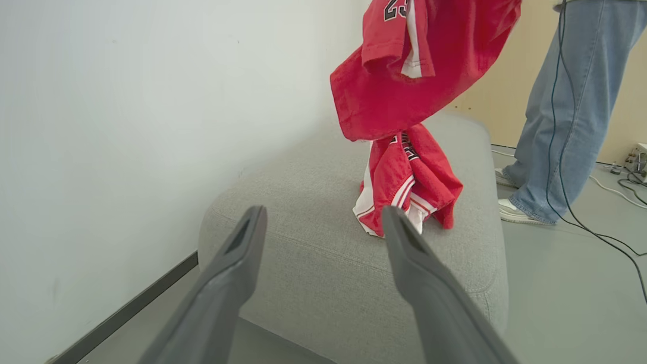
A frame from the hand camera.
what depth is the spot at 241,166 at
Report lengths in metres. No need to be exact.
Roughly 1.05 m from the viewpoint.
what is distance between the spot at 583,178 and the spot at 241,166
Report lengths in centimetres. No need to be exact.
The distance is about 133 cm.
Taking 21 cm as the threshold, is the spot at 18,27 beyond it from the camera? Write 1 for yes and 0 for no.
1
